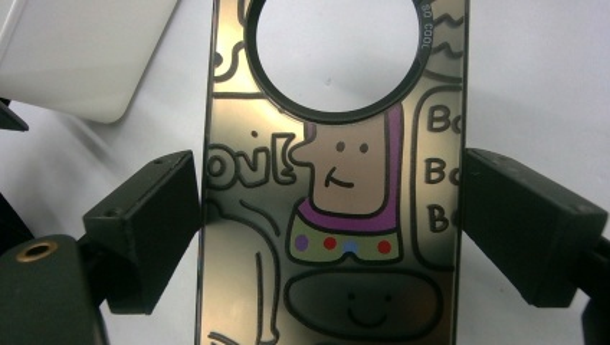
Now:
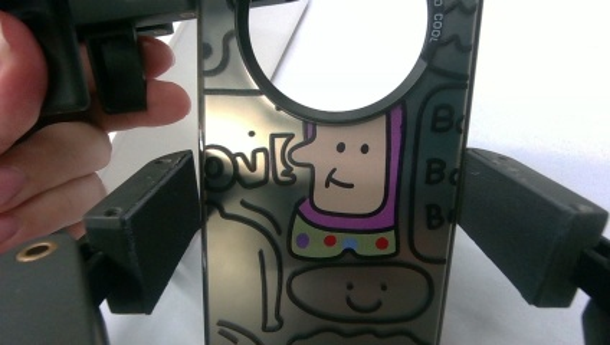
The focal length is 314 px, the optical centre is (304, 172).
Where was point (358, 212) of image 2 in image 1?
moved
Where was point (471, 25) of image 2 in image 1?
moved
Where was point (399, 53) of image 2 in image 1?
out of view
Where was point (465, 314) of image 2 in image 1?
hidden
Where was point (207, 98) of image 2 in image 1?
moved
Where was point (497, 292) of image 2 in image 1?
hidden
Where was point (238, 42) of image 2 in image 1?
moved
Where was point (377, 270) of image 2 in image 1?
moved
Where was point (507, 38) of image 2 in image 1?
out of view
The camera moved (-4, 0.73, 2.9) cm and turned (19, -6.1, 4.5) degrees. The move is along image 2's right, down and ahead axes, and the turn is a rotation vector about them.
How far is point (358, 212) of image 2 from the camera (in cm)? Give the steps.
Match in image 1: it moved, so can't triangulate
Depth by eye: about 8.6 cm
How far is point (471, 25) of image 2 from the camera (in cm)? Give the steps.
Match in image 1: it moved, so can't triangulate
Depth by eye: about 8.3 cm
